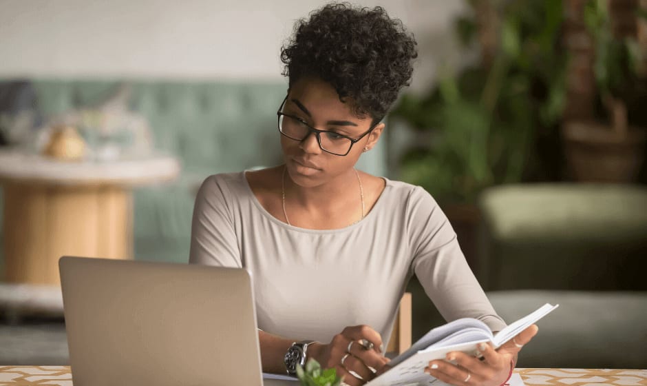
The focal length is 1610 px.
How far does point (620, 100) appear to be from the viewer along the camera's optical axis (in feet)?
29.5

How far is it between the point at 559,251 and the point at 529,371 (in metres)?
3.51

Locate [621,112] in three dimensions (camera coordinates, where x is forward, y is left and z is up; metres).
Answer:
(8.79, -1.63, 0.44)

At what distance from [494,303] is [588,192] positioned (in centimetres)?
293

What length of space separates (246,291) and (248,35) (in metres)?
8.51

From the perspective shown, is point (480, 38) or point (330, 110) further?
point (480, 38)

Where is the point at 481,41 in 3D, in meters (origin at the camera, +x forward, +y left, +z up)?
(10.06, -0.99, 0.95)

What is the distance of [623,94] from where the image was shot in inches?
354

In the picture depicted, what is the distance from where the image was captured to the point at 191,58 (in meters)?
10.4

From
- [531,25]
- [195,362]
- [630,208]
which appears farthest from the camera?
[531,25]

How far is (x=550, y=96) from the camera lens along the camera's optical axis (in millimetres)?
9359

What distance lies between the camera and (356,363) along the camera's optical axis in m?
2.40

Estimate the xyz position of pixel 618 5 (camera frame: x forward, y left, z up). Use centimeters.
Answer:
(894, -163, 104)

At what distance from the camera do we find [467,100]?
9.90 metres

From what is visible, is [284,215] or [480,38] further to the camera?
[480,38]

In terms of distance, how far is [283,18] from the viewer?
10406mm

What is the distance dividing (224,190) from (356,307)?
350 mm

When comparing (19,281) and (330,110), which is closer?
(330,110)

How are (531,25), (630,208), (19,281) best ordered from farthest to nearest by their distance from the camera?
(531,25) → (19,281) → (630,208)

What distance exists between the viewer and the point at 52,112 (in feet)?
32.0

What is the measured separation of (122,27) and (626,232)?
16.2 ft

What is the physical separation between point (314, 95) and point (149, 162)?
15.4 ft

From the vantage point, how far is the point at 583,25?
29.8 ft
